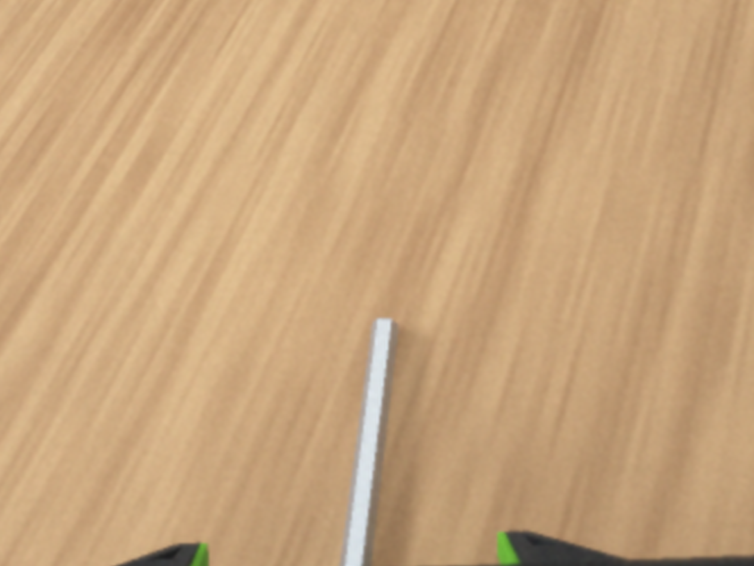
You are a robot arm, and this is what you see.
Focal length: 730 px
In the gripper's frame, the driver bit sits relative to its pointing line, up or down, at 1.4 cm up.
The side offset from the fingertips to the driver bit works out to 0.3 cm right.
To be in line with pixel (x=643, y=433), the fingertips should slide 5.5 cm right.
Seen from the camera, the driver bit lies at a depth of 13.8 cm.
In this image, pixel (x=700, y=417) sits on the gripper's right.
